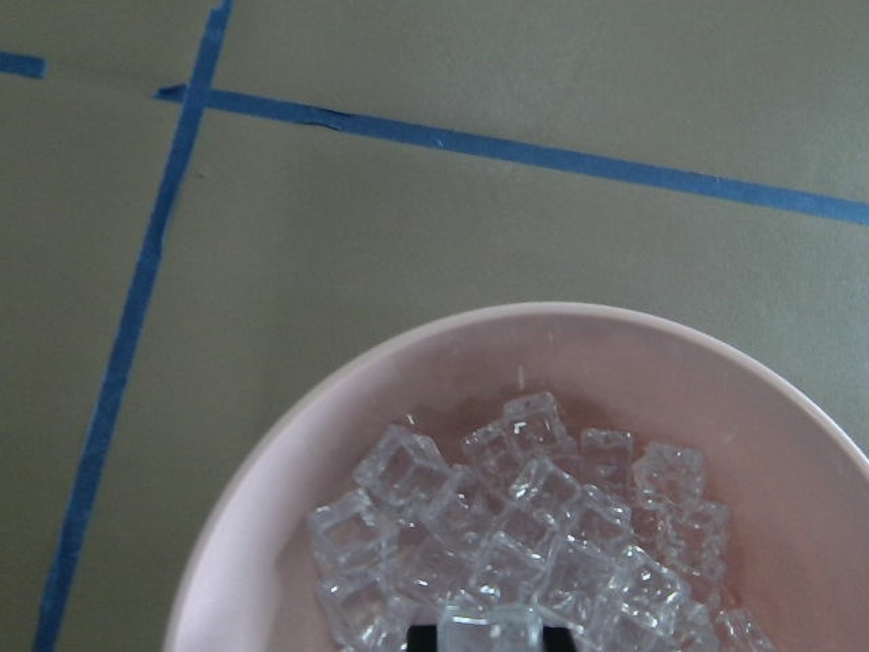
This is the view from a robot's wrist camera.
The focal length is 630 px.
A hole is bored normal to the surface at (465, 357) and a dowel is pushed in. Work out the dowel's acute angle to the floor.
16 deg.
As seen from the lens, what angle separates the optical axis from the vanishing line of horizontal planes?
79 deg.
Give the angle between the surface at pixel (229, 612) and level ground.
75 deg.
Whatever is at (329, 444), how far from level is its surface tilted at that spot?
78 deg.
